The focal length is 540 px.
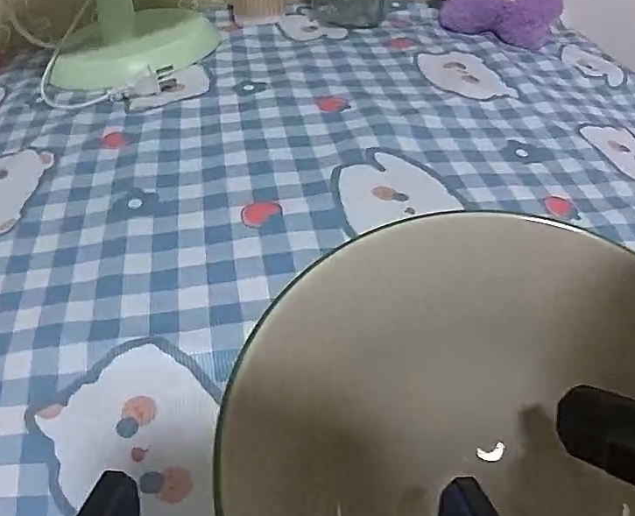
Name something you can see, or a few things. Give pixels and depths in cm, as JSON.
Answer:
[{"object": "checked tablecloth", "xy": [193, 219], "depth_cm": 29.6}]

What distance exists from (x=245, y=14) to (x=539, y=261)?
0.485 m

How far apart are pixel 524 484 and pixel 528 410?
0.073 feet

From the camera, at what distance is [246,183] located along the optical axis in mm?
321

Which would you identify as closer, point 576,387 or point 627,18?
point 576,387

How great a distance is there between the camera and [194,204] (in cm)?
30.6

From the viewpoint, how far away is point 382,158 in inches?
13.52

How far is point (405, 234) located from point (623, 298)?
61 millimetres

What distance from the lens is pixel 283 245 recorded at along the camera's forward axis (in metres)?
0.280

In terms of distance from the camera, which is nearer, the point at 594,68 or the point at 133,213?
the point at 133,213

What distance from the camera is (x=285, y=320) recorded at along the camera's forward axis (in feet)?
0.373

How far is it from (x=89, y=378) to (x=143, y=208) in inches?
4.70

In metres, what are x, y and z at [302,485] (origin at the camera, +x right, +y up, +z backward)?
(-0.003, -0.047, -0.106)

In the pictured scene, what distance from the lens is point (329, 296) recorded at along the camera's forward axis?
0.401 feet

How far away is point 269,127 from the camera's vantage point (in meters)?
0.370

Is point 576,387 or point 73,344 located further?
point 73,344

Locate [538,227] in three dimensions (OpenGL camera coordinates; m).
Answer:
(0.057, 0.009, -0.132)

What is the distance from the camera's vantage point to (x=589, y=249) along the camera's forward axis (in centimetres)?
12.8
